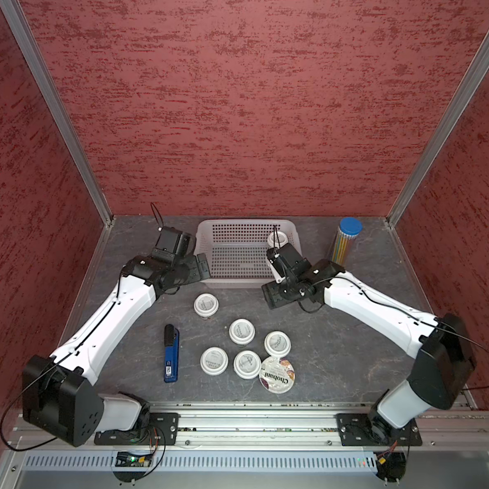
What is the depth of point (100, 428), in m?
0.53
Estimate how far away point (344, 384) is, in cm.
83.0
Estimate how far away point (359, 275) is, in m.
1.06
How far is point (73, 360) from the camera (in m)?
0.42
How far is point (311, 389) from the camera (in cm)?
82.5
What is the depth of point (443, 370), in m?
0.43
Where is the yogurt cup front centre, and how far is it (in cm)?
(247, 363), 80.0 cm
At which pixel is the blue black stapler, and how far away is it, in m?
(171, 334), 0.873 m
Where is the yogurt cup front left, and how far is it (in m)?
(214, 361), 0.803 m
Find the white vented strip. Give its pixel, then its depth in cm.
(35, 462), 71.2 cm
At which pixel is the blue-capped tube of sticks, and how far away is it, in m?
(349, 227), 0.936 m
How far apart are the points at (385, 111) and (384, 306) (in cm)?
70.4
